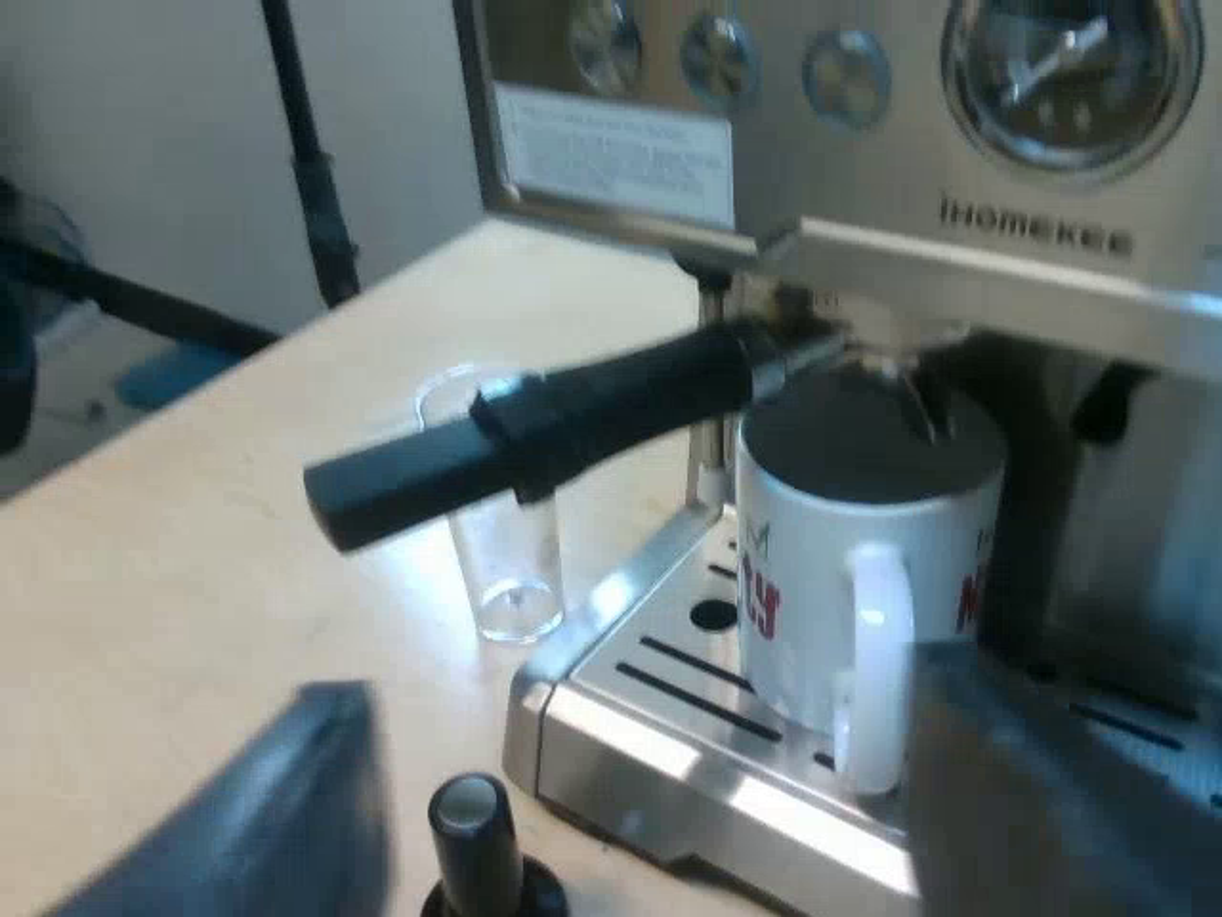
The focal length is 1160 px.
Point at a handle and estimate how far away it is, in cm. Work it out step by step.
Pixel: (871, 696)
Edges: (865, 794), (884, 544)
Size in the image = √((884 − 865)² + (794 − 544)²) = 251 px
Physical size ≈ 7.4 cm
Distance = focal length × physical size / size in the image = 1160 × 7.4 / 251 = 34.2 cm
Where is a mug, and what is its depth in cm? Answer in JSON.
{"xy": [867, 520], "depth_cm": 32.6}
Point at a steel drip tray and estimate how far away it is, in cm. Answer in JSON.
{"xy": [638, 730], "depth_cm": 38.8}
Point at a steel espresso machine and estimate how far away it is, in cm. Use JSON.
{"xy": [965, 195], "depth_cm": 24.1}
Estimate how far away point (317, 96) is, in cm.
157.3
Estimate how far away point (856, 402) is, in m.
0.36
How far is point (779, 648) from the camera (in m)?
0.37
